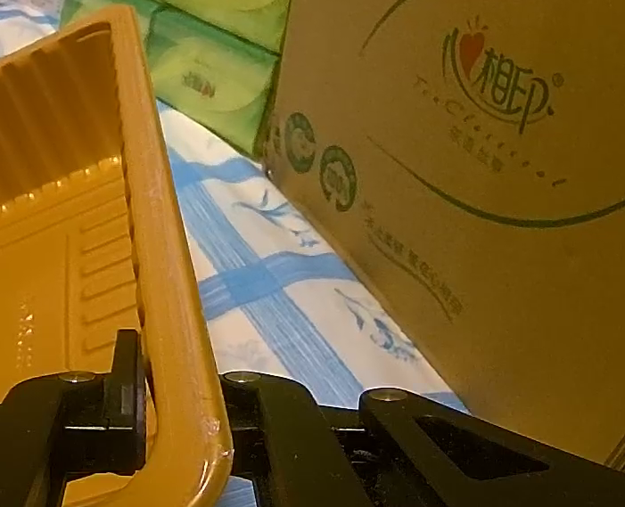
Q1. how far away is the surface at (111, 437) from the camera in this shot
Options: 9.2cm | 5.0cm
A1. 9.2cm

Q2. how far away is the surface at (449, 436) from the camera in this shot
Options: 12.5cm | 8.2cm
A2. 8.2cm

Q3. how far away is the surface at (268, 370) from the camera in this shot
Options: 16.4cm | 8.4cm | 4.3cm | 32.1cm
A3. 32.1cm

